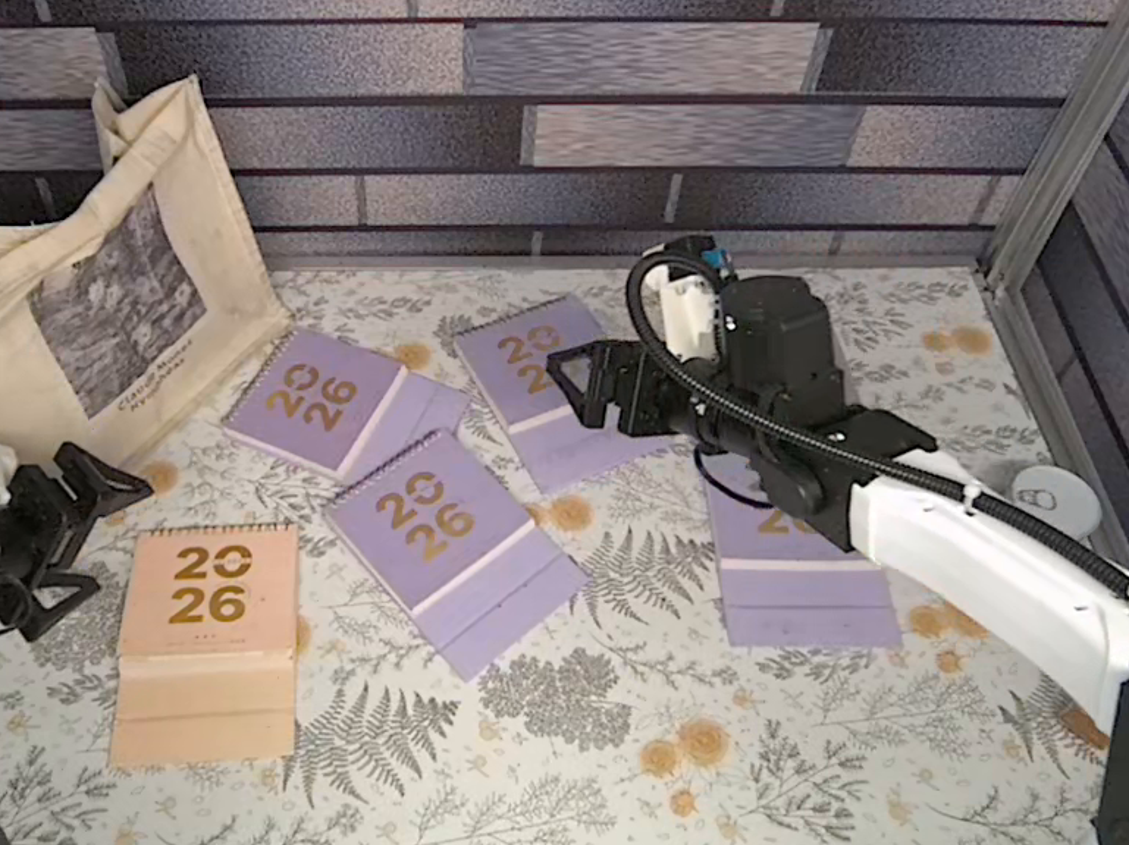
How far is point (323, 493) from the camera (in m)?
1.044
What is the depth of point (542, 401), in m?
1.097
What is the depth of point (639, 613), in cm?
96.3
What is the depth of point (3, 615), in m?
0.764
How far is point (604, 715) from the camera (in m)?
0.906
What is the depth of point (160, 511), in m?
1.033
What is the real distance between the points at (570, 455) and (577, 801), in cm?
33.5
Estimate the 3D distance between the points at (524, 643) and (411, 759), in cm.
14.1
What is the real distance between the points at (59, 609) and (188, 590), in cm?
16.1
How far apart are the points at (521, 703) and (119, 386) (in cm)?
47.3
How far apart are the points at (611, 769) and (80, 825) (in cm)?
42.9
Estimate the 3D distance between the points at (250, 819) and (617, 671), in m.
0.330
